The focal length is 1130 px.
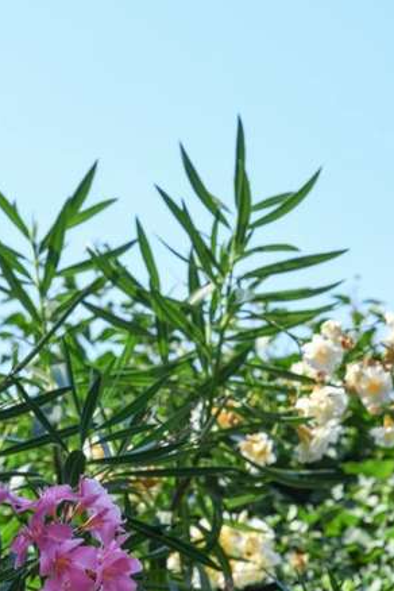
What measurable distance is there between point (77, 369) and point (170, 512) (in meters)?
0.30

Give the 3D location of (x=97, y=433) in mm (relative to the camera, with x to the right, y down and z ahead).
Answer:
(-158, 220, 1791)

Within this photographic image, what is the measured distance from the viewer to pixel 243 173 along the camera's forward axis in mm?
1982

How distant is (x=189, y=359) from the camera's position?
6.46 feet

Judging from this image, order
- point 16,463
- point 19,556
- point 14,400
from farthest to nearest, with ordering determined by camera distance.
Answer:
point 16,463, point 14,400, point 19,556

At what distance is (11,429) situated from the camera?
222 centimetres

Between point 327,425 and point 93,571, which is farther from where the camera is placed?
point 327,425

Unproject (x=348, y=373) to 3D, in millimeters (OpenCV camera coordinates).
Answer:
(280, 143, 2090)

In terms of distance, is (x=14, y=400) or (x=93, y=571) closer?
(x=93, y=571)

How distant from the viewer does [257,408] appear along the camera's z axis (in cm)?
216

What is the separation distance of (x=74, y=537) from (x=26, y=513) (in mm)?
478

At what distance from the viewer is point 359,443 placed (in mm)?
3440

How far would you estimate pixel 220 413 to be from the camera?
205 cm

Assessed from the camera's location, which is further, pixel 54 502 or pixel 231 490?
pixel 231 490

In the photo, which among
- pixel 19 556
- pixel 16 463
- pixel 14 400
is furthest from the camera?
pixel 16 463

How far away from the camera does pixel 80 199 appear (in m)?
2.02

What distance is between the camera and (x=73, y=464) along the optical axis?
1333 millimetres

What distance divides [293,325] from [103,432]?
398 millimetres

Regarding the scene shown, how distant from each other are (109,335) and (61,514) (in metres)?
1.05

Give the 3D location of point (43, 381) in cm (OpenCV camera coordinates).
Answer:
(-26, 15, 192)

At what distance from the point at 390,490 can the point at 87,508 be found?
197cm

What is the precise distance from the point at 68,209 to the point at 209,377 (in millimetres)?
392

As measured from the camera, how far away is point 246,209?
2004mm
